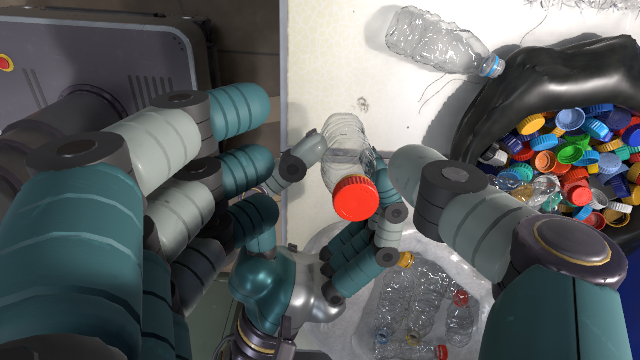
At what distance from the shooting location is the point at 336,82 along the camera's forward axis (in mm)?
503

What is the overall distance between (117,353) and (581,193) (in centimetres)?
63.4

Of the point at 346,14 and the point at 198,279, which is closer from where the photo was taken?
the point at 198,279

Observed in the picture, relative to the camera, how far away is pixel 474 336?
0.813m

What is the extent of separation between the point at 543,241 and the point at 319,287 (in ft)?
1.034

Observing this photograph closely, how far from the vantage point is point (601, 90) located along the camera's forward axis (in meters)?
0.416

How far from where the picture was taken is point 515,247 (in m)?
0.124

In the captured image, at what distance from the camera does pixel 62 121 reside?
80.4 cm

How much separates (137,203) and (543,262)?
0.437ft

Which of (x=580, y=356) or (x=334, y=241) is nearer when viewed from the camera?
(x=580, y=356)

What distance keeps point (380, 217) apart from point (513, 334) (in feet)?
0.882

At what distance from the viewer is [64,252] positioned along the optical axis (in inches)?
2.70

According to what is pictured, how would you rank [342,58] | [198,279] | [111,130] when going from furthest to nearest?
[342,58], [198,279], [111,130]

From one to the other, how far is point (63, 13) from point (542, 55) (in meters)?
1.137

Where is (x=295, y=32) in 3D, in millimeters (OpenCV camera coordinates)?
(-34, -205, 466)

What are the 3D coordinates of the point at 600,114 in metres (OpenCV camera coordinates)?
(0.380, -0.089, 0.454)

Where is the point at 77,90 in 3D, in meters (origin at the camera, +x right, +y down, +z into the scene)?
(-0.677, -0.250, 0.936)

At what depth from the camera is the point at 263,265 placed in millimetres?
389

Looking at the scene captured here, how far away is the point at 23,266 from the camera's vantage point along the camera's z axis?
65 mm

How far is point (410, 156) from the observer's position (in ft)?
0.600

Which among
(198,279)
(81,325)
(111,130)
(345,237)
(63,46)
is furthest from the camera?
(63,46)

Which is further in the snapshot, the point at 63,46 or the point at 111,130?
the point at 63,46

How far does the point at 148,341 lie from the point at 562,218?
151 mm
